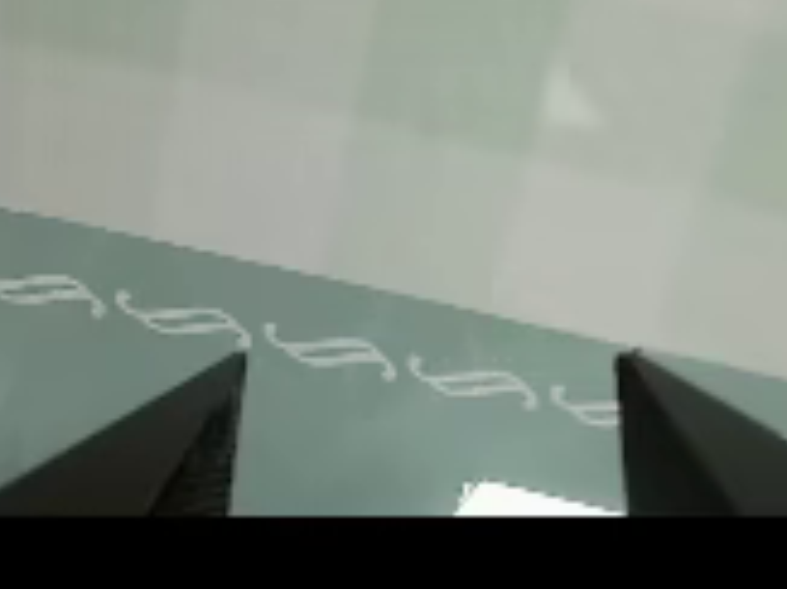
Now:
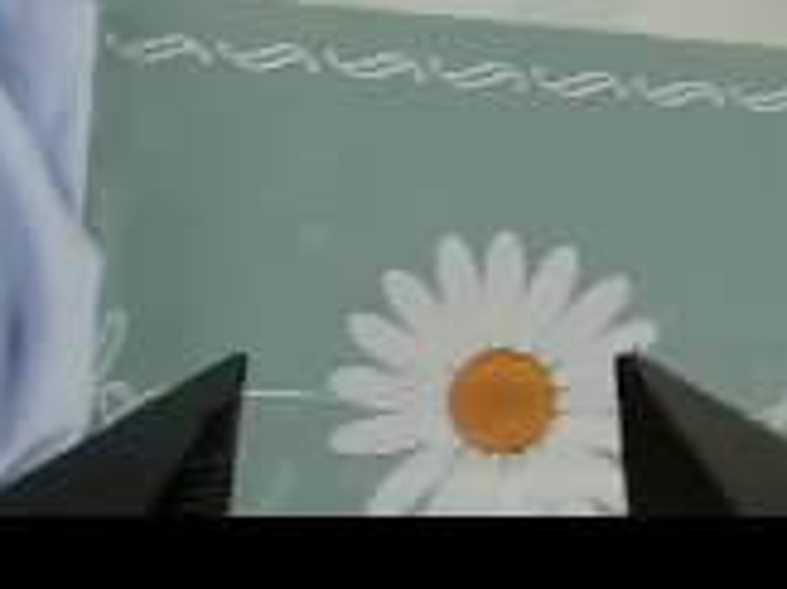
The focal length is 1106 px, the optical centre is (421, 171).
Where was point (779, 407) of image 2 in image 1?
out of view
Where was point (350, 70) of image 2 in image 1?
hidden
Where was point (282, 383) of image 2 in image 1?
out of view
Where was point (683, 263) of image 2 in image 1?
out of view
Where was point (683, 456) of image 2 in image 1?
on the gripper
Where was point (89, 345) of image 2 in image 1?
out of view
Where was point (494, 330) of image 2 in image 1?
out of view
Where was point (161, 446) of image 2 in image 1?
on the gripper
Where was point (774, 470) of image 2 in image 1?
on the gripper
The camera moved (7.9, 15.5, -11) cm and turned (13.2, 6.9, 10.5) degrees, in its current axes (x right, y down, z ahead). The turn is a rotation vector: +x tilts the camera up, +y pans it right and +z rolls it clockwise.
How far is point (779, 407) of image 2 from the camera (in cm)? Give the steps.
Match in image 1: out of view, so can't triangulate
Estimated depth ≈ 41.7 cm
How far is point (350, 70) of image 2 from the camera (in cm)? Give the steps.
Match in image 1: hidden, so can't triangulate
Estimated depth ≈ 37.8 cm
